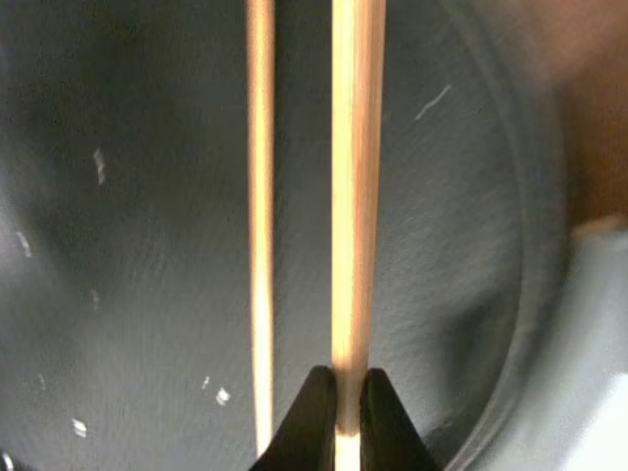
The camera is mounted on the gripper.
Prompt: Which one's further back, the point at x=483, y=211 or the point at x=191, y=288?
Response: The point at x=191, y=288

Prompt: Is the point at x=153, y=395 farther from the camera than the point at x=255, y=178, or is it the other way around?
Response: The point at x=153, y=395

Prompt: Tell me the distance between the camera and the point at x=169, y=236. In mm, please.
Response: 200 mm

Prompt: What's the distance from my viewpoint to the point at x=322, y=149? In mm, please.
Response: 181 mm

